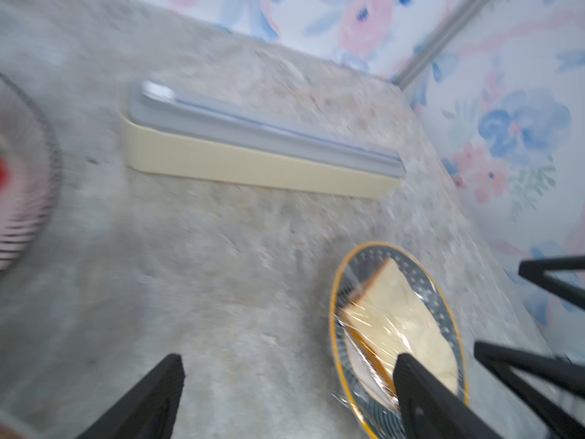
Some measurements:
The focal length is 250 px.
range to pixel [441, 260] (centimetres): 43
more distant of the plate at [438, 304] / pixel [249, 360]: plate at [438, 304]
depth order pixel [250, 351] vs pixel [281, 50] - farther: pixel [281, 50]
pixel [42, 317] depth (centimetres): 16
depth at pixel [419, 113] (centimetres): 70
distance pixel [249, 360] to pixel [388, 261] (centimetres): 19
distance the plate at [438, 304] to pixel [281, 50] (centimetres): 47
